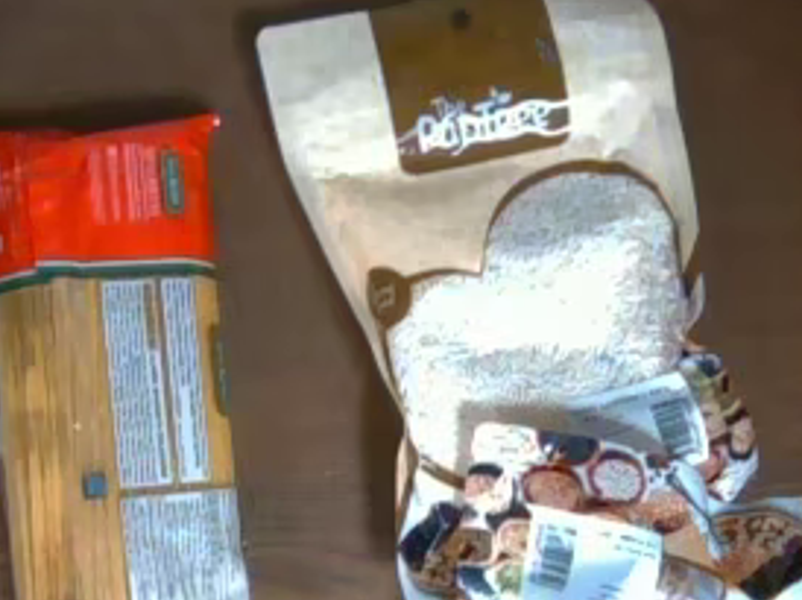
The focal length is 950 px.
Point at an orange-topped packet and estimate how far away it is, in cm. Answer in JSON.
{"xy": [89, 203], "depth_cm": 34.0}
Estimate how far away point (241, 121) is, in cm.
38.3
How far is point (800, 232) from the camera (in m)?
0.410
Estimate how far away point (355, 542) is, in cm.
37.8
